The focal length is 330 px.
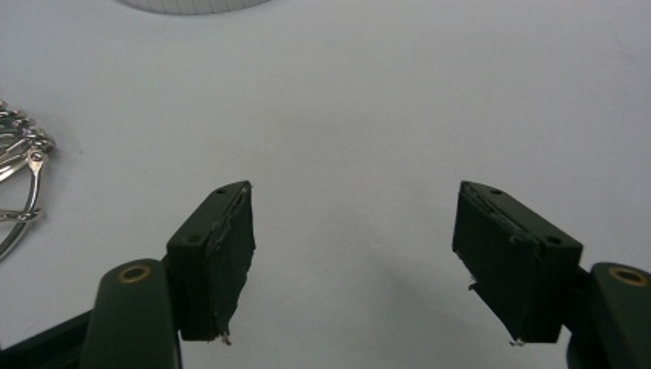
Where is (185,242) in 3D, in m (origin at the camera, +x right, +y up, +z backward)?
(-0.028, -0.012, -0.066)

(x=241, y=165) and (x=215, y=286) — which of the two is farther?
(x=241, y=165)

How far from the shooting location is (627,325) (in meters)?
0.052

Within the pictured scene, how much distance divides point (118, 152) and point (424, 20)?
0.628ft

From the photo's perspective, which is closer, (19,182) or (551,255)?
(551,255)

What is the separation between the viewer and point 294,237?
0.450ft

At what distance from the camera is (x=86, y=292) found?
0.125 m

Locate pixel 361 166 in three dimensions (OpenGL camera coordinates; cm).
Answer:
(1.7, 0.8, -15.5)

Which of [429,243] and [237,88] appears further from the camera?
[237,88]

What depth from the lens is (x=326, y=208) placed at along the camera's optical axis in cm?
14.4

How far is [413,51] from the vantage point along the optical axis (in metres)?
0.196

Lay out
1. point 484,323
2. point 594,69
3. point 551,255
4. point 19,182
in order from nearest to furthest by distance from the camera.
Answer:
point 551,255 < point 484,323 < point 19,182 < point 594,69

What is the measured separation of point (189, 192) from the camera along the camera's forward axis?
0.147 m

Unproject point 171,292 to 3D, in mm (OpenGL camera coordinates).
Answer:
(-29, -20, -62)

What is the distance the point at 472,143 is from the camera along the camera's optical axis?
0.163 meters

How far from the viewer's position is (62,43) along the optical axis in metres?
0.195

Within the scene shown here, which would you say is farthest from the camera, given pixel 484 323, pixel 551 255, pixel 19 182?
pixel 19 182

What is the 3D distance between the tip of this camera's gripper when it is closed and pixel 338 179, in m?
0.040

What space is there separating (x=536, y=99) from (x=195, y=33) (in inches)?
7.84

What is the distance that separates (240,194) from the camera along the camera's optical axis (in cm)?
8.8

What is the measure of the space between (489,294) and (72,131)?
0.191 meters

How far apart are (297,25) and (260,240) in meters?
0.141

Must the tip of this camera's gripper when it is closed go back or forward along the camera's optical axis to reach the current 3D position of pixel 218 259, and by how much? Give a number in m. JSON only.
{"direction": "back", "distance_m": 0.041}

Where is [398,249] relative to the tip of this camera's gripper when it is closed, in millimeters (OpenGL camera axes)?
(21, -20, -23)

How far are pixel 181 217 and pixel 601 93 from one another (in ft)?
0.739

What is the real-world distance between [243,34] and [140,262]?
0.171 metres

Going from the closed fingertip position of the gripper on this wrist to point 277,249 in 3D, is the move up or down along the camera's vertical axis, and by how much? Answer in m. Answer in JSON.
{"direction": "down", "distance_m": 0.020}
